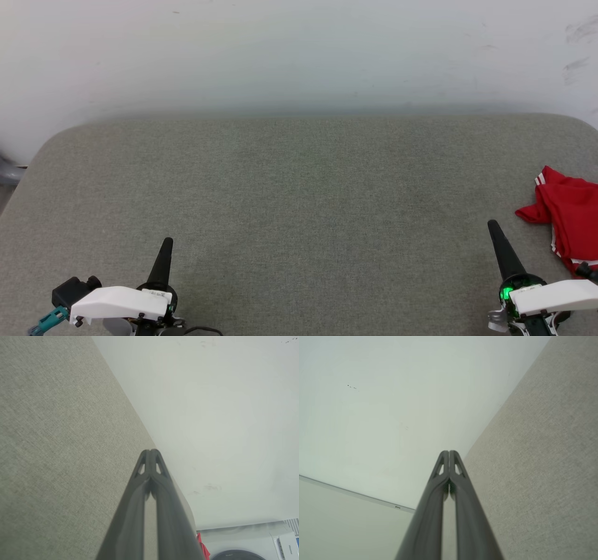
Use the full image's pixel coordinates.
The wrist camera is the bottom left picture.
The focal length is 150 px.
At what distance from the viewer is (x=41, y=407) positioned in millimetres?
176

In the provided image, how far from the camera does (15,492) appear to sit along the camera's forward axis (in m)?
0.135

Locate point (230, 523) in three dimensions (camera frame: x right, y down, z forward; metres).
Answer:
(0.588, 0.546, 1.097)

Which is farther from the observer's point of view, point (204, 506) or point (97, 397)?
point (204, 506)

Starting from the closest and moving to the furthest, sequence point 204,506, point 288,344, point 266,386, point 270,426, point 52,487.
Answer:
1. point 52,487
2. point 288,344
3. point 266,386
4. point 270,426
5. point 204,506

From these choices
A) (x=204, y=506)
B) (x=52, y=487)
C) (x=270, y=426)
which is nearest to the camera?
(x=52, y=487)

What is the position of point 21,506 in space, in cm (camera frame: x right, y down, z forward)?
(-11.1, 5.1, 13.6)

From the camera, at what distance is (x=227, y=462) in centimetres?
77.0

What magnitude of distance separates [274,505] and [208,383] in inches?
35.61

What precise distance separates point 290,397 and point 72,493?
0.774m

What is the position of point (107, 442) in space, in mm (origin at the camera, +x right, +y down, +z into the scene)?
(-71, -10, 267)

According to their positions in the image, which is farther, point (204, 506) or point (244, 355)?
point (204, 506)

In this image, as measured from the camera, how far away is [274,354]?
0.470 metres

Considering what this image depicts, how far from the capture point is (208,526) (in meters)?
1.164

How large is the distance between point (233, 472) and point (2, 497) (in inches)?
35.14

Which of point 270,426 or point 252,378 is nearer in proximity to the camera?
point 252,378

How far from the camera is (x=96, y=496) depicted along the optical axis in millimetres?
213

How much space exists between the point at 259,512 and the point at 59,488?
1.223m

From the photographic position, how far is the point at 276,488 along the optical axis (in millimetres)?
855

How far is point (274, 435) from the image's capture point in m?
0.656

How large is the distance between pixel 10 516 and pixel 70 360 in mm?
234

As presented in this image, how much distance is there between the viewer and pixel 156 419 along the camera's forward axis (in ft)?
2.154

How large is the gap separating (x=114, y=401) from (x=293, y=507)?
1224 mm
